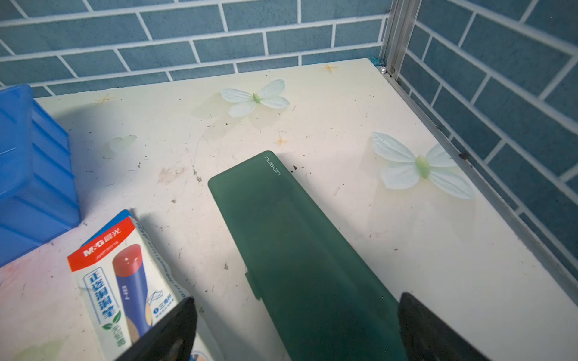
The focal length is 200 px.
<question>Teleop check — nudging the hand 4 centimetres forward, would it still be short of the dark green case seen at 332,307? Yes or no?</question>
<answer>No</answer>
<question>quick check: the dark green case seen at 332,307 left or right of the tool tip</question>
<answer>right</answer>
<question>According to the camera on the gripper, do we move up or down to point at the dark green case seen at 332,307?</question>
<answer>down</answer>
